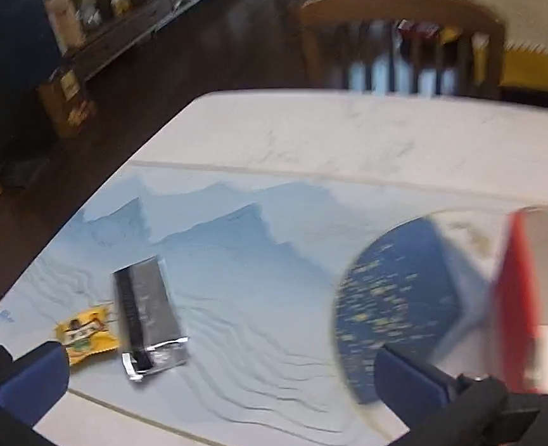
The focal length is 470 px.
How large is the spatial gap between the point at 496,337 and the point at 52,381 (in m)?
0.27

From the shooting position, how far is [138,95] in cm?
248.1

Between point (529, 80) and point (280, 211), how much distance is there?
172.5 cm

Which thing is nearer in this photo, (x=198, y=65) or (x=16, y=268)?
(x=16, y=268)

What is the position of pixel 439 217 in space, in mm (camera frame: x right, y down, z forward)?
(154, -5, 422)

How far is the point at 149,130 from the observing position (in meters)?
2.15

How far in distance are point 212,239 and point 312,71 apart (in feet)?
2.27

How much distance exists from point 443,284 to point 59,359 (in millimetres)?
322

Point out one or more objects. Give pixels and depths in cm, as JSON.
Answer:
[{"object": "table", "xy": [360, 135], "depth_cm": 53.9}, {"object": "wooden chair", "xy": [401, 37], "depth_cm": 252.5}]

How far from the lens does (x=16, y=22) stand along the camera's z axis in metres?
1.89

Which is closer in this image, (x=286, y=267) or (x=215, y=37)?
(x=286, y=267)

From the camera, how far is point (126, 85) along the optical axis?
263.0cm

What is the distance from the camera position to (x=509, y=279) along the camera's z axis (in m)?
0.26

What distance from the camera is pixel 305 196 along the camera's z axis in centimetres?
47.2

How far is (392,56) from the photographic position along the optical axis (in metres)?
2.44

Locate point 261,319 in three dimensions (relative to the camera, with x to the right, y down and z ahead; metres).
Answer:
(-0.009, 0.075, 0.367)

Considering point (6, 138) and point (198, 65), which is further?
point (198, 65)

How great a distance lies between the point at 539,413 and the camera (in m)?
0.07
